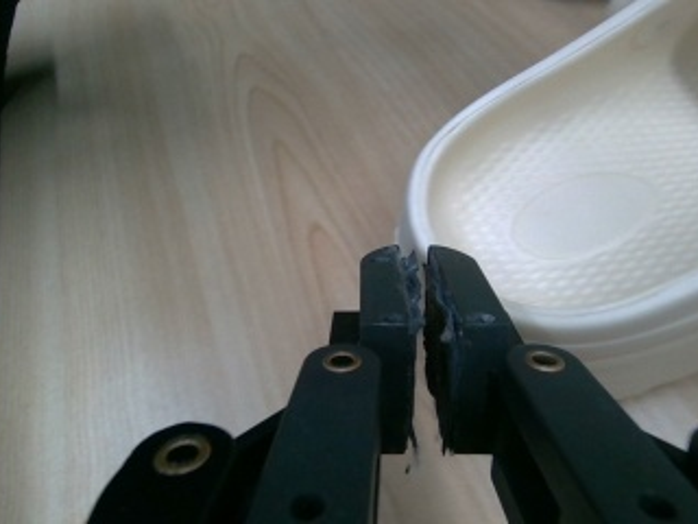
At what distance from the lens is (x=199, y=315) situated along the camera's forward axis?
17.1cm

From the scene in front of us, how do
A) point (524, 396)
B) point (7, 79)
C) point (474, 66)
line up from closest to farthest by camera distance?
1. point (524, 396)
2. point (474, 66)
3. point (7, 79)

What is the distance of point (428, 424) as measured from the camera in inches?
5.27

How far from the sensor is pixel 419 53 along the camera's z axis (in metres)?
0.217

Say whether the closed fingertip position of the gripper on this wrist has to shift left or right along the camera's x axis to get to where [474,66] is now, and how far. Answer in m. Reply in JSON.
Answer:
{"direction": "right", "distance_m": 0.040}

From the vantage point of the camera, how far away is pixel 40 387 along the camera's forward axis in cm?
16.9

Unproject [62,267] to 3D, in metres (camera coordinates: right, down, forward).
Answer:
(-0.114, 0.002, 0.194)

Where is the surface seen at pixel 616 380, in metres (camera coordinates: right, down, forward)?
(0.064, 0.028, 0.108)

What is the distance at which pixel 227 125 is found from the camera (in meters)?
0.216

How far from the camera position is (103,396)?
16.3 cm

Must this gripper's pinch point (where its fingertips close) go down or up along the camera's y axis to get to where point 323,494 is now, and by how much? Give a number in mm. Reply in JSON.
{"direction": "down", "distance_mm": 16}

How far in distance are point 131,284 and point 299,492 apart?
154mm

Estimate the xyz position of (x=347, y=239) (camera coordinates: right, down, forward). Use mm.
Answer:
(0, -8, 174)

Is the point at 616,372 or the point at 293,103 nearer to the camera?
the point at 616,372

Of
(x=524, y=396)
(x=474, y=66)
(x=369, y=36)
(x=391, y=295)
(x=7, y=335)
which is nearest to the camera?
(x=524, y=396)

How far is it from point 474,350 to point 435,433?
70 mm

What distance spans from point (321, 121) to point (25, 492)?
0.169m

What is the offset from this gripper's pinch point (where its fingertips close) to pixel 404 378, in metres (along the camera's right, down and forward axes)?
(-0.006, 0.011, -0.033)

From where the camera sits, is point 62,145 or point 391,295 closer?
point 391,295

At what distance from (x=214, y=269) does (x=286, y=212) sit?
3.4cm

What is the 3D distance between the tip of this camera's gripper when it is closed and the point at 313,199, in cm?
8.7

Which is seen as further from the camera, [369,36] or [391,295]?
[369,36]

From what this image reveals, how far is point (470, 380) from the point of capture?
77 mm

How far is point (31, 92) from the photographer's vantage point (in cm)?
25.9

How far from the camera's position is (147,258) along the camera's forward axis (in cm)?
18.8

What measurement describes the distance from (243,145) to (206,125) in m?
0.025

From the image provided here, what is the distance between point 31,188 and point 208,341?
0.126 m
